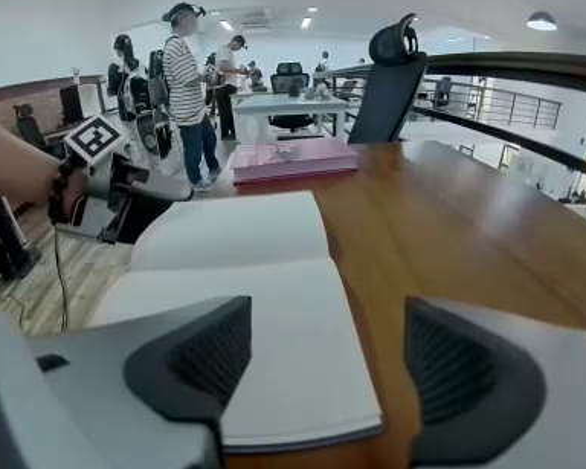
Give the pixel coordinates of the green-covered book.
Not in view.

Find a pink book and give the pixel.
x=298, y=159

